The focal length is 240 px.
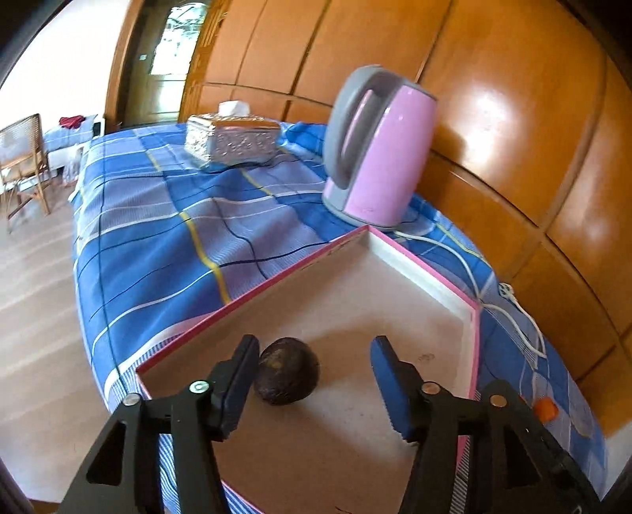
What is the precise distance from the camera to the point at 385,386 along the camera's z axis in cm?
9.1

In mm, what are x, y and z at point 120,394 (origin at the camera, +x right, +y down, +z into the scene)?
(-128, 79, 107)

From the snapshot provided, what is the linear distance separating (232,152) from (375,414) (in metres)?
0.448

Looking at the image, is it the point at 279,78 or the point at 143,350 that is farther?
the point at 279,78

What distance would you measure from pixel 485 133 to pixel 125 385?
0.636m

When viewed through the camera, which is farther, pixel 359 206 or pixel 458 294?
pixel 359 206

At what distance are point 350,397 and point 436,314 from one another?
0.166m

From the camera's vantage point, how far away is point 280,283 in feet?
0.639

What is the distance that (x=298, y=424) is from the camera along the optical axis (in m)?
0.133

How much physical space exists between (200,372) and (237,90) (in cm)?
105.5

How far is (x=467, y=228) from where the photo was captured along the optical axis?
0.438m

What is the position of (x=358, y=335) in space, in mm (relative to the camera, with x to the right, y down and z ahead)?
(39, 52, 204)

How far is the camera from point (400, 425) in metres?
0.068

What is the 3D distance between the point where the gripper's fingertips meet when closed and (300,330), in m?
0.060

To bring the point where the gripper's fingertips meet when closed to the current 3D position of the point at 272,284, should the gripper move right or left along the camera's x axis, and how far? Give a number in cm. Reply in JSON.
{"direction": "left", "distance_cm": 3.1}

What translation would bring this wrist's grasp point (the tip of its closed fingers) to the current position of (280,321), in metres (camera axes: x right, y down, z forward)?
(-0.026, 0.002, 0.058)

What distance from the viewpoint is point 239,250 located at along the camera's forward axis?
0.740ft

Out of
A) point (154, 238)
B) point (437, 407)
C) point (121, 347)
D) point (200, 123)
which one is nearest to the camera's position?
point (437, 407)

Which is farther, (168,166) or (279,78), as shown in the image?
(279,78)

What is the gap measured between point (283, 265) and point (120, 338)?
0.170 meters

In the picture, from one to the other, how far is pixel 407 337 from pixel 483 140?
0.438 m

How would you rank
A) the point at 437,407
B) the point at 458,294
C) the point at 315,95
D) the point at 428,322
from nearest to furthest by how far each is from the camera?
the point at 437,407
the point at 428,322
the point at 458,294
the point at 315,95

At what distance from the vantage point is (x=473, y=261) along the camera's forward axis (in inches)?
16.42

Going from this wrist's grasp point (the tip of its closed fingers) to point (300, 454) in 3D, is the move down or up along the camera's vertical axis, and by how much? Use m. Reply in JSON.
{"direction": "down", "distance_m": 0.073}

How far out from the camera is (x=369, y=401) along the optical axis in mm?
159

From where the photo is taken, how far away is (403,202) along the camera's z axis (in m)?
0.356

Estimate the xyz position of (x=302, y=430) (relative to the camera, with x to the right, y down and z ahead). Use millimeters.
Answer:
(-7, 97, 130)
